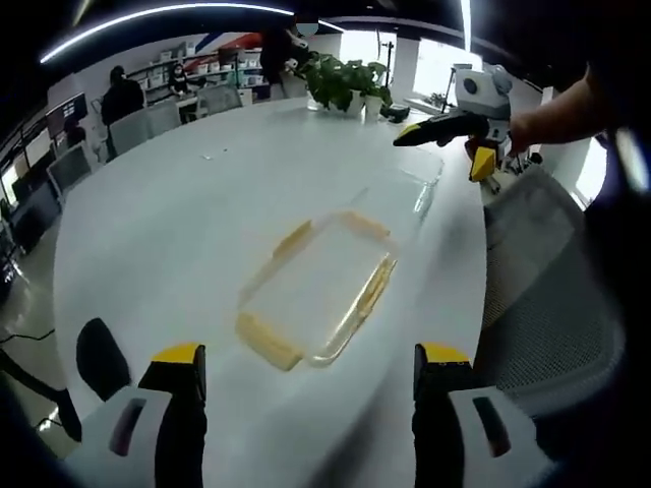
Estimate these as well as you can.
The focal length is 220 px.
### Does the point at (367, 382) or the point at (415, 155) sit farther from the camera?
point at (415, 155)

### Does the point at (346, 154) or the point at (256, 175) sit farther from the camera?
point at (346, 154)

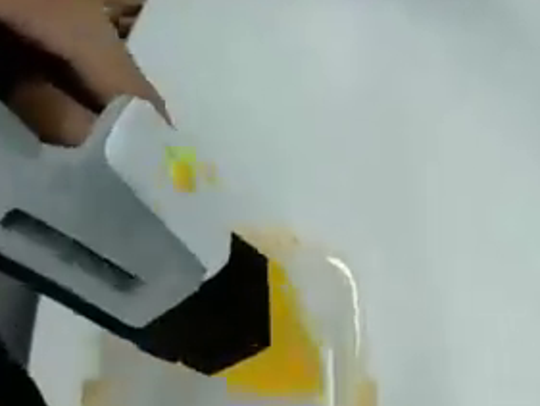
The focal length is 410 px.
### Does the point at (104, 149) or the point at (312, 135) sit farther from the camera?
point at (312, 135)

